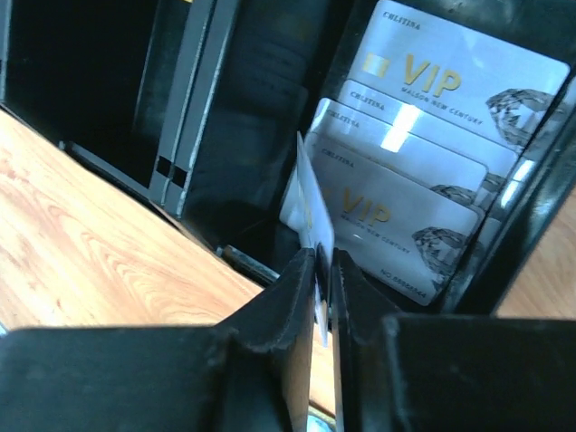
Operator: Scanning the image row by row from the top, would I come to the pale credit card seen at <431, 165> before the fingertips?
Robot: Yes.
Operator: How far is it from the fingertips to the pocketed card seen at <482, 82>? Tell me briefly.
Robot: The gap is 10 cm.
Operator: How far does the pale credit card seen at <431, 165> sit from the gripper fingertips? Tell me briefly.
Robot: I estimate 7 cm.
